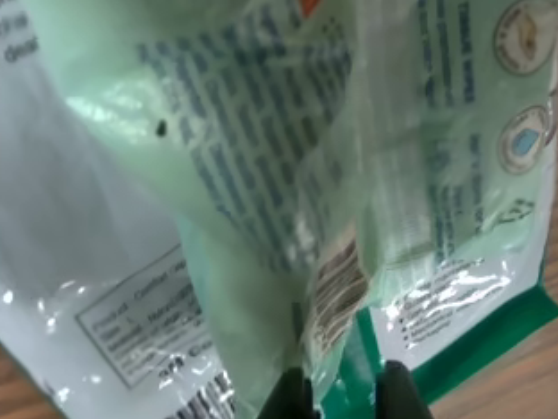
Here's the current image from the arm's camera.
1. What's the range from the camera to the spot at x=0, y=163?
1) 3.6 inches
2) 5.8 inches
1
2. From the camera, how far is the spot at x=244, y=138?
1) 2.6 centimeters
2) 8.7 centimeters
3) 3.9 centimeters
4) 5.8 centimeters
2
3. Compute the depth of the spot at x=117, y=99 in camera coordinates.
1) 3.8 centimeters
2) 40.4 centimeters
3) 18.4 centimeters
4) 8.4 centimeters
4
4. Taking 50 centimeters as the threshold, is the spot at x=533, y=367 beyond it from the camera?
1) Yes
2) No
2
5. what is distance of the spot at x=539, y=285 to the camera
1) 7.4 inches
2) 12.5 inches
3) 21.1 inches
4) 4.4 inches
1
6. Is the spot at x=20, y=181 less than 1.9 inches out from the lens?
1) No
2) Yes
1
